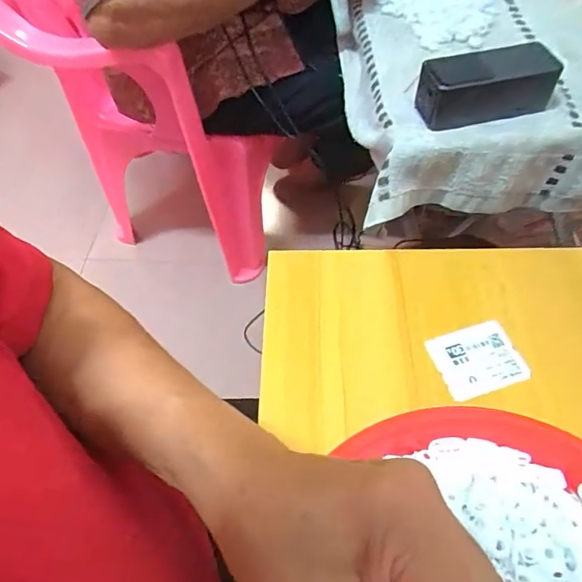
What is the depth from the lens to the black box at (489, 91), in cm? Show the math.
Edges: (415, 97), (561, 72)
Physical size across the view ≈ 15.0 cm
Apparent size = √((561 − 415)² + (97 − 72)²) = 148 px
Focal length ≈ 460 px
Depth = focal length × physical size ÷ apparent size = 460 × 15.0 ÷ 148 = 46.6 cm
